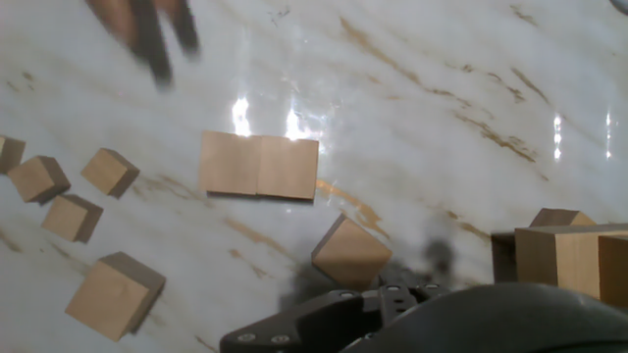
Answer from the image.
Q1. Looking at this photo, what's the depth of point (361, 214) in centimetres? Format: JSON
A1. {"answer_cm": 41.9}

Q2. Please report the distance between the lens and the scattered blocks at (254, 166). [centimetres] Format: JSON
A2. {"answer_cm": 37.1}

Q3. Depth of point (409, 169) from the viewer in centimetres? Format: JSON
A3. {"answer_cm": 42.2}

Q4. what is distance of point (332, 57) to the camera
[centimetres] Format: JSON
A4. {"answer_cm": 42.2}

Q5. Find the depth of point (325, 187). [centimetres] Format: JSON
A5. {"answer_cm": 41.8}

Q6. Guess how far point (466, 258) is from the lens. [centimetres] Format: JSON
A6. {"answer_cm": 42.2}

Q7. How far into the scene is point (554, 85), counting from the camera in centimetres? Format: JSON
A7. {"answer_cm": 43.1}

